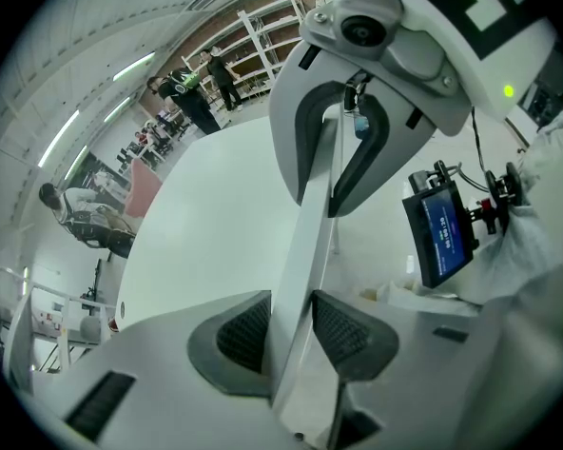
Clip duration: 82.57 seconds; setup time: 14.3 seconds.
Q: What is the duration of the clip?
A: The clip lasts 82.57 seconds.
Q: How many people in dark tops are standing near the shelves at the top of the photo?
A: Two
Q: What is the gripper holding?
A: A long, pale metallic bar
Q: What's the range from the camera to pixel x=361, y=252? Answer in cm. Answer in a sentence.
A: The camera sees pixel x=361, y=252 at a depth of 82.5 centimetres.
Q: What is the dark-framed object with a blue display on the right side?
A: A small screen
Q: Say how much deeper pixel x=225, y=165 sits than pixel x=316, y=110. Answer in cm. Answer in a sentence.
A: The depth of pixel x=225, y=165 exceeds that of pixel x=316, y=110 by 26.2 centimetres.
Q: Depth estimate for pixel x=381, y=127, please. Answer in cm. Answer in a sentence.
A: The estimated depth of pixel x=381, y=127 from the camera is 6.4 centimetres.
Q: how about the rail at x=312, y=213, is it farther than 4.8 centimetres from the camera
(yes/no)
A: yes
